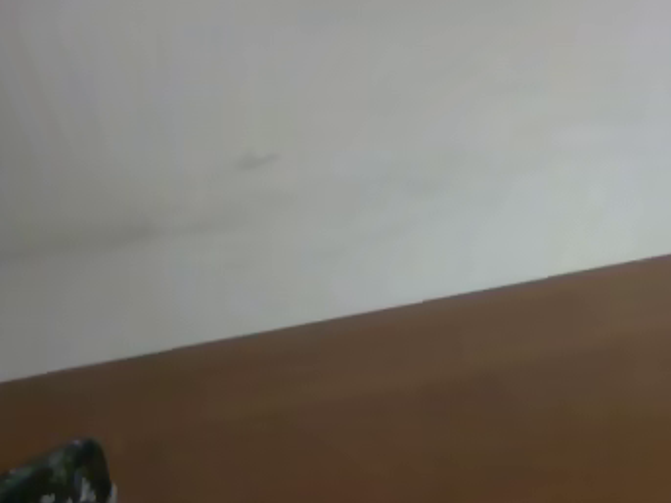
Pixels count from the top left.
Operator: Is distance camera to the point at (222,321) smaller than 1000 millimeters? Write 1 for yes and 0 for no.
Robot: 1
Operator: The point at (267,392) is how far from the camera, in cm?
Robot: I'd estimate 54.0 centimeters.
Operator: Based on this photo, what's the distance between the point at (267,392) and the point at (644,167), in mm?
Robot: Approximately 431 millimeters.
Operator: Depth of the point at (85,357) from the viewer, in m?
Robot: Around 0.657 meters.
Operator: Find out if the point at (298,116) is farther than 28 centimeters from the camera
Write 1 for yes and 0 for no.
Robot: 1
